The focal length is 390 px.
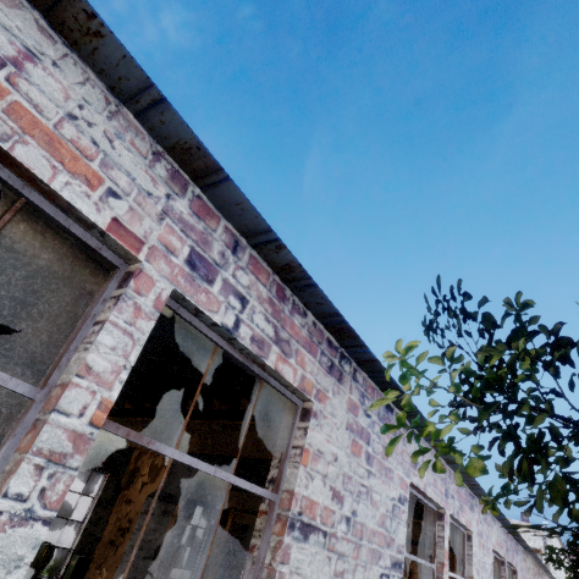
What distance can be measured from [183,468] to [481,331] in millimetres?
4618

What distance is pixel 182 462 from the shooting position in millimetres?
2427

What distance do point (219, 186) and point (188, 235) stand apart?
0.39 m

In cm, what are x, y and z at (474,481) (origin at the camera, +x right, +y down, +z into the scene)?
(349, 362, 699)

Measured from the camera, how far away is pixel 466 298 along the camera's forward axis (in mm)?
3132

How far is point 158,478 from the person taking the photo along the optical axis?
212 inches

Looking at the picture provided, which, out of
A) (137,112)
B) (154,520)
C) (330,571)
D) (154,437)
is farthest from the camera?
(154,437)

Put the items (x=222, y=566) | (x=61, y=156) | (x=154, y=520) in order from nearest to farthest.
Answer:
(x=61, y=156) → (x=154, y=520) → (x=222, y=566)

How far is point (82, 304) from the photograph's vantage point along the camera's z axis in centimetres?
384

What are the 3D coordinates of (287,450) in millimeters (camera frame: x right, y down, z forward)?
(-6, 1367, 3276)

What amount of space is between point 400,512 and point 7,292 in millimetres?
4901

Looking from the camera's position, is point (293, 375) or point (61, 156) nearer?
point (61, 156)

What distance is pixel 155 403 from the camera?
6.07 m

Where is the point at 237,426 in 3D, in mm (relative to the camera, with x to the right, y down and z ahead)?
(-665, 1817, 5140)

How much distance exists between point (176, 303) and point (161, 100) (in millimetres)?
1181

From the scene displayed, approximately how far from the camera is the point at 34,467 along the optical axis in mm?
1700

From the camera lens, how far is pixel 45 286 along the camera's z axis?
11.9 feet

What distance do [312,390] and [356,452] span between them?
41.0 inches

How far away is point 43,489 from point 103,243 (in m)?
1.22

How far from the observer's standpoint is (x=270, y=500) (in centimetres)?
303

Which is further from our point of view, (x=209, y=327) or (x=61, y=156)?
(x=209, y=327)

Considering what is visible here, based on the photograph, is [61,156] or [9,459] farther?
[61,156]

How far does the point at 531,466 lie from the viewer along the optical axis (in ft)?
9.53
